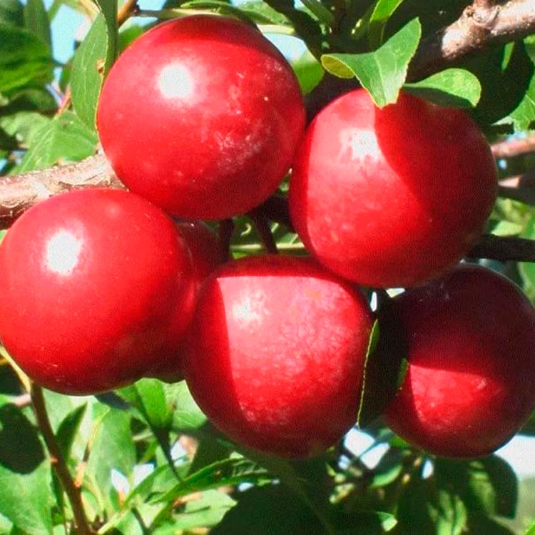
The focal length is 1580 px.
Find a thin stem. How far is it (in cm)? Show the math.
Location: (264, 230)
Edges: (253, 210), (275, 254)
Apparent span = √((275 - 253)² + (254 - 210)²) = 49 px
Actual span ≈ 1.1 cm
Depth = focal length × actual span / apparent span = 1580 × 1.1 / 49 = 35.5 cm
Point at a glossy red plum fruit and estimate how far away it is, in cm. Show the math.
Location: (391, 189)
Edges: (289, 200), (495, 177)
Apparent span = √((495 - 289)² + (200 - 177)²) = 207 px
Actual span ≈ 4.2 cm
Depth = focal length × actual span / apparent span = 1580 × 4.2 / 207 = 32.1 cm
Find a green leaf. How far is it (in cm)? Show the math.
Location: (382, 366)
Edges: (364, 427), (394, 306)
Apparent span = √((394 - 364)² + (427 - 306)²) = 125 px
Actual span ≈ 2.7 cm
Depth = focal length × actual span / apparent span = 1580 × 2.7 / 125 = 34.1 cm
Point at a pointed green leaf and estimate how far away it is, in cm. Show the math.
Location: (89, 72)
Edges: (82, 119), (100, 13)
Apparent span = √((100 - 82)² + (119 - 13)²) = 108 px
Actual span ≈ 2.7 cm
Depth = focal length × actual span / apparent span = 1580 × 2.7 / 108 = 39.5 cm
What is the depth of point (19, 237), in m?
0.324
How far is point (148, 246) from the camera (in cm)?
32.1
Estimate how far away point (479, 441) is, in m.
0.355
